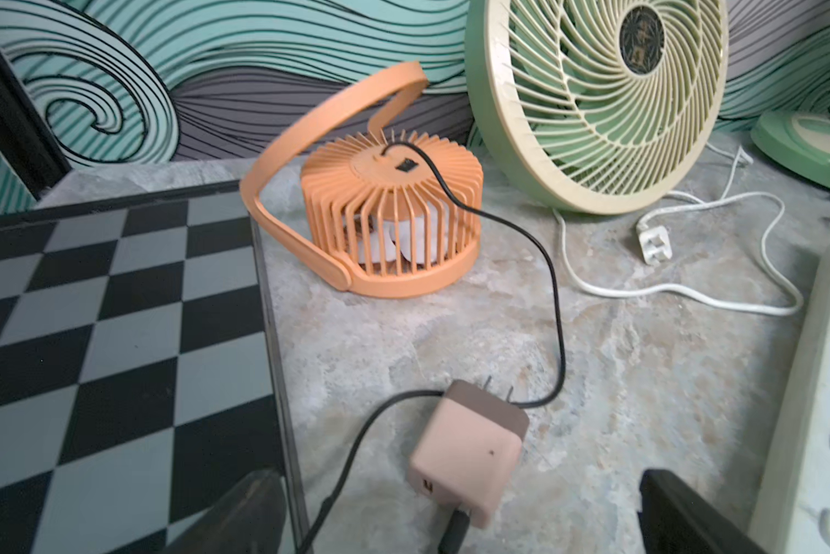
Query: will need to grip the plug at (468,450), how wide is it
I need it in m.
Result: 0.039 m
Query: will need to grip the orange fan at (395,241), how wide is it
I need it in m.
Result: 0.138 m
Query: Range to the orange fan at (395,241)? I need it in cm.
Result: 22.3 cm
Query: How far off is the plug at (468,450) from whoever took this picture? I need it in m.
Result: 0.154 m
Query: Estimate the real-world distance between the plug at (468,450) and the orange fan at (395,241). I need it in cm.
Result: 11.9 cm
